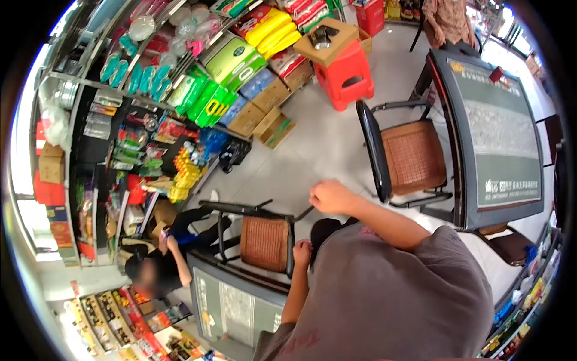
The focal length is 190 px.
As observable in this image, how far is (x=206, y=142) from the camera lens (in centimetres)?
154.3

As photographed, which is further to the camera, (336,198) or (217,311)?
(217,311)

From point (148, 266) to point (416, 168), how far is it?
5.877ft

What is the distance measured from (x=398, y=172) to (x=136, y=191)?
6.985 ft

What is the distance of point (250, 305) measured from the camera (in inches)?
35.61

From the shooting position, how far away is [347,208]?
0.426 metres

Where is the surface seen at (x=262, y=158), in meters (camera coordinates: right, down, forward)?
(-0.234, -0.254, 1.671)

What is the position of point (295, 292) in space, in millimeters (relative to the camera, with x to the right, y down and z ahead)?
(25, 336, 518)

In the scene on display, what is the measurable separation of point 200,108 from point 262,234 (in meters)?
0.913

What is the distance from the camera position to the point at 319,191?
0.476 meters

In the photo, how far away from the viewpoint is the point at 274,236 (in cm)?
115.3

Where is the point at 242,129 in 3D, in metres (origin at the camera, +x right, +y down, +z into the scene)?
(-0.408, -0.507, 1.567)

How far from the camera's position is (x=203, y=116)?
3.439 ft

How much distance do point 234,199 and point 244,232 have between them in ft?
2.417

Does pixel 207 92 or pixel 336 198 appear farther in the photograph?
pixel 207 92

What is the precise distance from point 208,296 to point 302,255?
0.870 metres

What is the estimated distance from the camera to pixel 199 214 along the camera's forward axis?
166.8 centimetres

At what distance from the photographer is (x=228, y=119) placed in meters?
1.364

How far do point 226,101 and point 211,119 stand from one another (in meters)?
0.161

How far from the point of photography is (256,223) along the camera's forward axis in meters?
1.208
